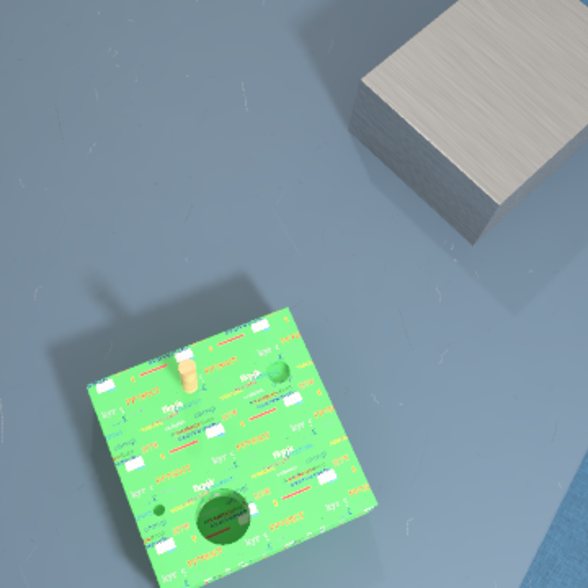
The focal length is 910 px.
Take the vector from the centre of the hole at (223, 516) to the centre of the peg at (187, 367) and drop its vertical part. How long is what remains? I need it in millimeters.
92 mm
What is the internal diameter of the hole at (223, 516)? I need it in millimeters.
37 mm
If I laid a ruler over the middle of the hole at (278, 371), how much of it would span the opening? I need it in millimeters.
17 mm
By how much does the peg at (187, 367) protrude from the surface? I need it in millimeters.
45 mm
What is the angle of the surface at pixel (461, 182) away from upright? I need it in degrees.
1°
